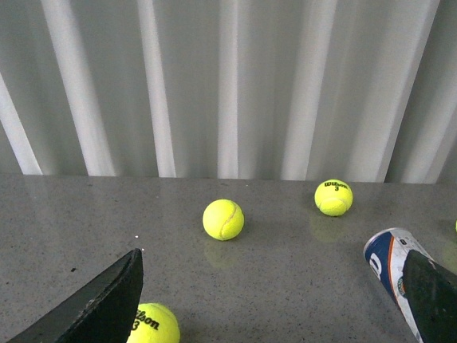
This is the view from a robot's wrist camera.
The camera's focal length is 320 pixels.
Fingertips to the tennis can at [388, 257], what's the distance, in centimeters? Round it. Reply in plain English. From the fingertips, the distance to the tennis can at [388, 257] comes to 33 cm.
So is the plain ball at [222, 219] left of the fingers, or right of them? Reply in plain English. With respect to the fingers, the plain ball at [222, 219] is located on the left.
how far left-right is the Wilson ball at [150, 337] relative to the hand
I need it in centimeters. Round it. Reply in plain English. Measured sideways from the fingers, the position of the Wilson ball at [150, 337] is 10 cm to the left.
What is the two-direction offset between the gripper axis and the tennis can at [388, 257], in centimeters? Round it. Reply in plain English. In the gripper's own frame, pointing the fingers straight at the tennis can at [388, 257] calls for a shift of 17 cm to the right and 19 cm down.
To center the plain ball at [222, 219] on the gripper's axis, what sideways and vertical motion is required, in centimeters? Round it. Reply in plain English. The in-plane displacement from the gripper axis to the plain ball at [222, 219] amounts to 4 cm to the left and 21 cm down.
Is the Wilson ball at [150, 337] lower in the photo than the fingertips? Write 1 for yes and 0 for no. 1.
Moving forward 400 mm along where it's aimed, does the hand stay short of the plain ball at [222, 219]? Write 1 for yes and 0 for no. 0
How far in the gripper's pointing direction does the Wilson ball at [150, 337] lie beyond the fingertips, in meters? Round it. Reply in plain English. The remaining forward travel before the fingers are even with the Wilson ball at [150, 337] is 0.12 m.
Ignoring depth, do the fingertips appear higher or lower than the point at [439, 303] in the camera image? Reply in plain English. The fingertips are higher in the camera image.
